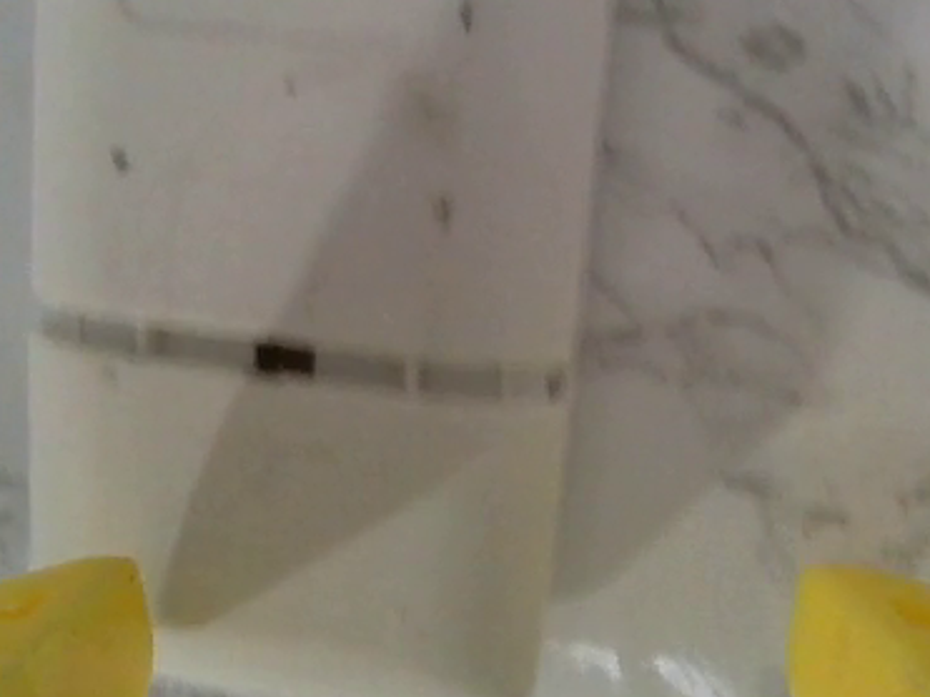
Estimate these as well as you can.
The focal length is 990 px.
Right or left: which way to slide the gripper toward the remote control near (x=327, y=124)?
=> left
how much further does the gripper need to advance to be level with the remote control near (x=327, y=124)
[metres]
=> about 0.010 m
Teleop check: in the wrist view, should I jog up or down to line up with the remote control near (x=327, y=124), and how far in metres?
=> 0.045 m up
